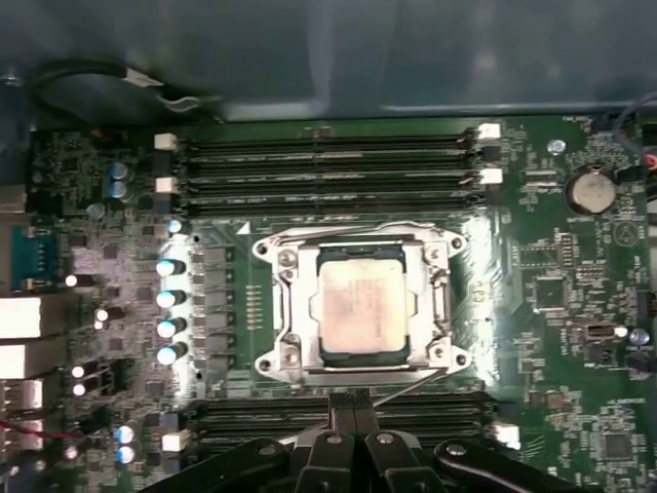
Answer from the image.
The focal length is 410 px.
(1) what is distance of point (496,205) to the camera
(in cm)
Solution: Approximately 20 cm
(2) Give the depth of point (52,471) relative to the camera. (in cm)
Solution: Approximately 19 cm
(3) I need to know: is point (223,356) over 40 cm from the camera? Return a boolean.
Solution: False
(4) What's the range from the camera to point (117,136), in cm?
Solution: Approximately 20 cm
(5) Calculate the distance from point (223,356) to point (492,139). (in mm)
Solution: Approximately 159 mm
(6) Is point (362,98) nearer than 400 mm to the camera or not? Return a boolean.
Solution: True
